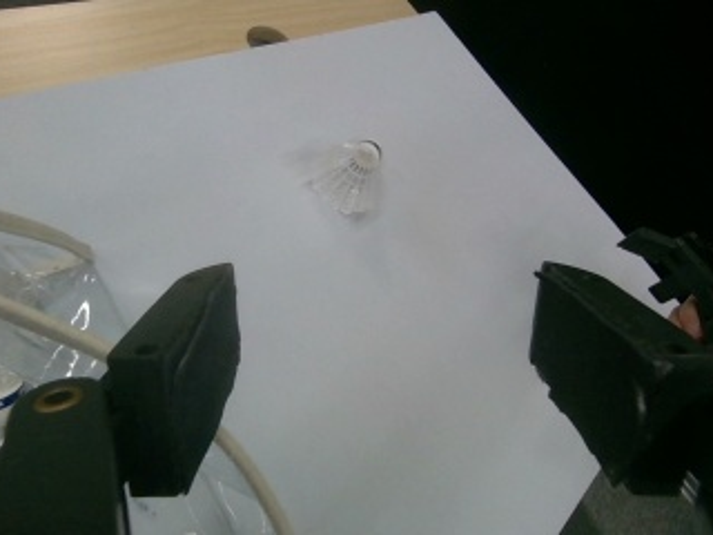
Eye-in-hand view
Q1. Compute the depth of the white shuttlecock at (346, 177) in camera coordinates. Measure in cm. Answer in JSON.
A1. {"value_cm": 44.2}

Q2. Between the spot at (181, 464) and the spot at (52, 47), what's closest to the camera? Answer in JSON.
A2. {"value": "spot at (181, 464)"}

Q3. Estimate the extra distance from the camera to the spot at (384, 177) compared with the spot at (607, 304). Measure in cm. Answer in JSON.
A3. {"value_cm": 37.9}

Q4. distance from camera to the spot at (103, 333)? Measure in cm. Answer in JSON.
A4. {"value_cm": 29.7}

